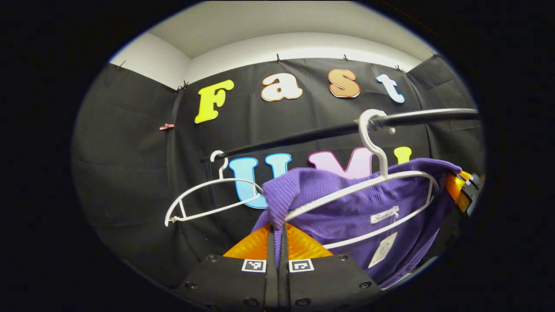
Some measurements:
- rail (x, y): x=329, y=130
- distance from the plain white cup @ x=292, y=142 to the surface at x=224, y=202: Not visible.
